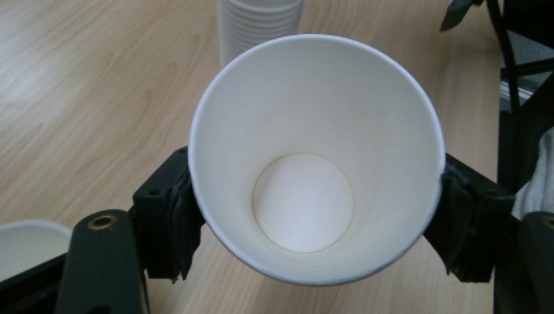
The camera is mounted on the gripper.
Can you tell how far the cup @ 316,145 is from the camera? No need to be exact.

That's 6 inches.

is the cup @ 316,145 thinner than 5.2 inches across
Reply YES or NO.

YES

